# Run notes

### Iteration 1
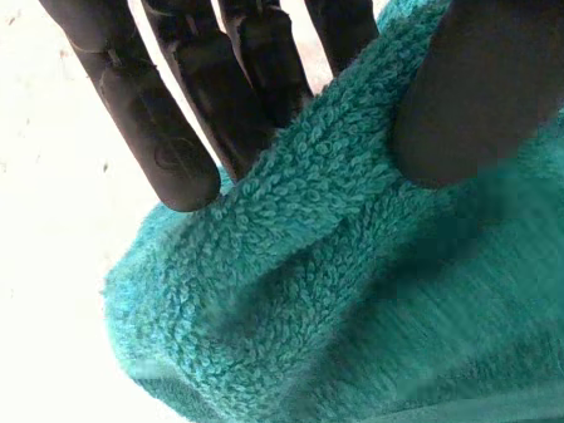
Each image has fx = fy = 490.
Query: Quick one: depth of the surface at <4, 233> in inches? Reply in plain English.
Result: About 20.4 inches.
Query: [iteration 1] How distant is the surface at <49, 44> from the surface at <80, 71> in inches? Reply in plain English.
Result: Around 1.4 inches.
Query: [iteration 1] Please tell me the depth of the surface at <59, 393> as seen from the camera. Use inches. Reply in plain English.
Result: It's roughly 16.7 inches from the lens.

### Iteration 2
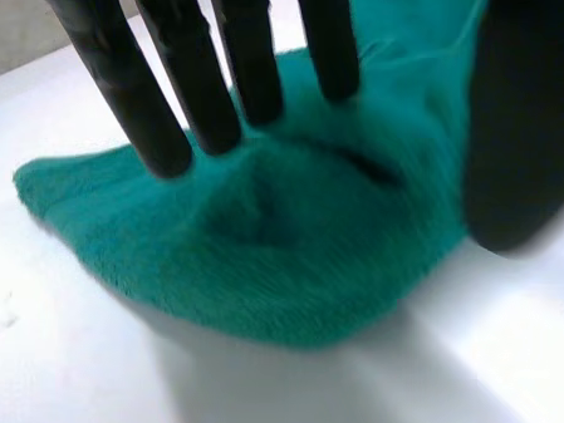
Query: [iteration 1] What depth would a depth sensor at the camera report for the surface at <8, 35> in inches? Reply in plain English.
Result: About 19.4 inches.

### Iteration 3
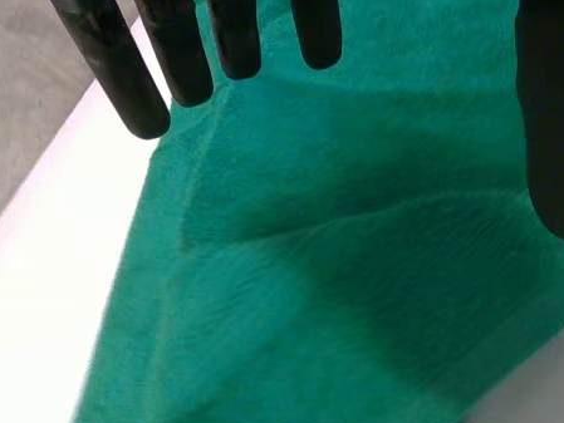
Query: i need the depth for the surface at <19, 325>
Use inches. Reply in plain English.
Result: About 18.3 inches.
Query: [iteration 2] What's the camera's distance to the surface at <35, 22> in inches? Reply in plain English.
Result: About 28.2 inches.
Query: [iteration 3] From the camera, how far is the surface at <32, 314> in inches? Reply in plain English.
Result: 18.1 inches, roughly.

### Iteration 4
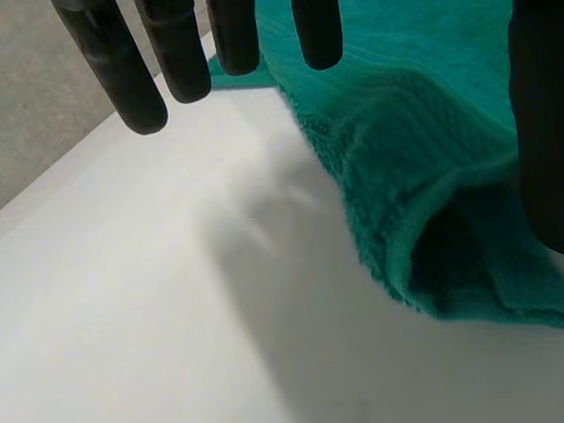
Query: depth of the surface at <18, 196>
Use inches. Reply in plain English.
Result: 23.5 inches or so.
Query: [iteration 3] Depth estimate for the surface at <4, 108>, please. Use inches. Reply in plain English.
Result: The surface at <4, 108> sits about 25.9 inches away.
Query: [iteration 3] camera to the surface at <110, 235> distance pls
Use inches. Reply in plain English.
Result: The camera is 17.4 inches from the surface at <110, 235>.
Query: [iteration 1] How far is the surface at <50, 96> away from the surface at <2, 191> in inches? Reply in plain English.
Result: 4.2 inches
